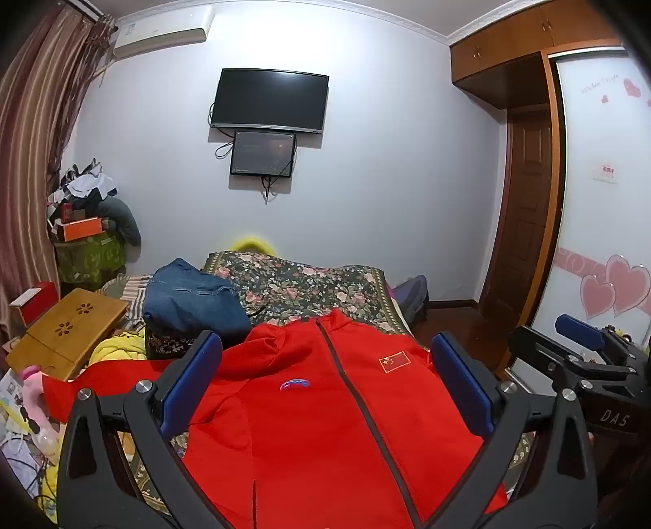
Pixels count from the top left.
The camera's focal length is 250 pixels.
what's the real distance the spot at 493,214 to the spot at 289,51
(Unit: cm)
222
what depth is the spot at 289,51 at
(Unit: cm)
126
So how far away from us is the spot at 487,329 in this picture in cm?
179
How far does the spot at 493,214 lie from the point of view of this shot in cm?
197
